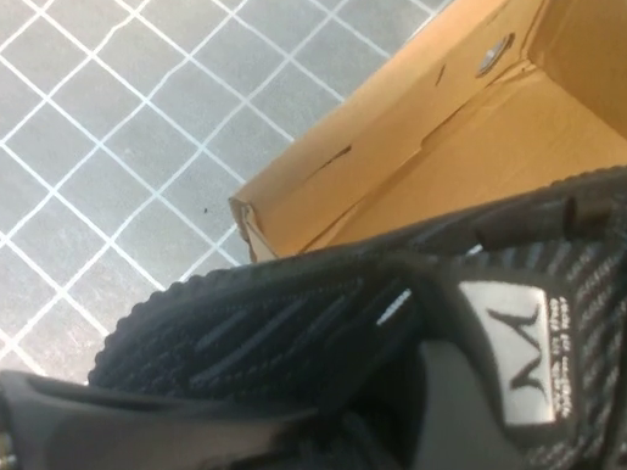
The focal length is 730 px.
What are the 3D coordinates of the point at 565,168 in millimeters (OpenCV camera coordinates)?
(138, -36, 412)

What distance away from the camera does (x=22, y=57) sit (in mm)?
457

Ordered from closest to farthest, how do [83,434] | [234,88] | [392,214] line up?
[83,434] < [392,214] < [234,88]

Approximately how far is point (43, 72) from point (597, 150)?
1.083 feet

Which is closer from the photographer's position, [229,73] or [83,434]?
[83,434]

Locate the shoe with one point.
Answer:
[301,318]

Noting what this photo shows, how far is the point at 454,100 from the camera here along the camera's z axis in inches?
15.68

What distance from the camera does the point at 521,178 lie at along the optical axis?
1.351 ft

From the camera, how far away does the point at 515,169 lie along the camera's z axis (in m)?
0.41

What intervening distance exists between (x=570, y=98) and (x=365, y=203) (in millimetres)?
130

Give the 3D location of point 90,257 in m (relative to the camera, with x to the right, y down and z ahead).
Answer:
(-0.128, 0.013, 0.415)

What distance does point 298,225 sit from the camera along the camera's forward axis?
1.153 ft

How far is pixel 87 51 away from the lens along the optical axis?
45.6 centimetres

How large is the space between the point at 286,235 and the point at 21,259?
172 mm

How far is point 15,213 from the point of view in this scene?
1.395 ft

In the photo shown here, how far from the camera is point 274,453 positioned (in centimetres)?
13.0

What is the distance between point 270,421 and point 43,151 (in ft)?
1.17

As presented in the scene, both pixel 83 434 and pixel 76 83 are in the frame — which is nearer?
pixel 83 434
